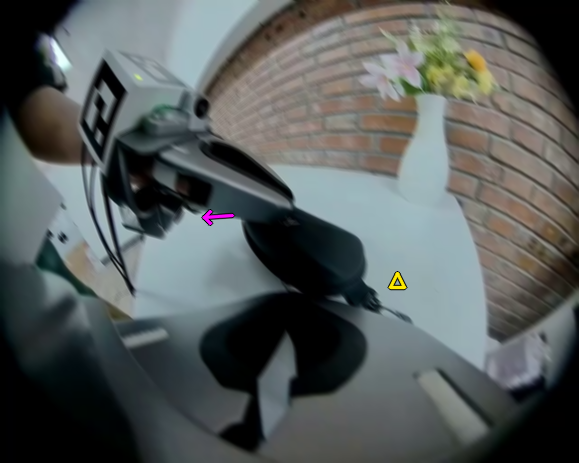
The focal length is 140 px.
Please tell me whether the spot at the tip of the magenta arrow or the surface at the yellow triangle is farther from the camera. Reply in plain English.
Of the spot at the tip of the magenta arrow and the surface at the yellow triangle, the one with the larger depth is the spot at the tip of the magenta arrow.
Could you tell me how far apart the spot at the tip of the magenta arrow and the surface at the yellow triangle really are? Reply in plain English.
The Euclidean distance from the spot at the tip of the magenta arrow to the surface at the yellow triangle measures 35.6 cm.
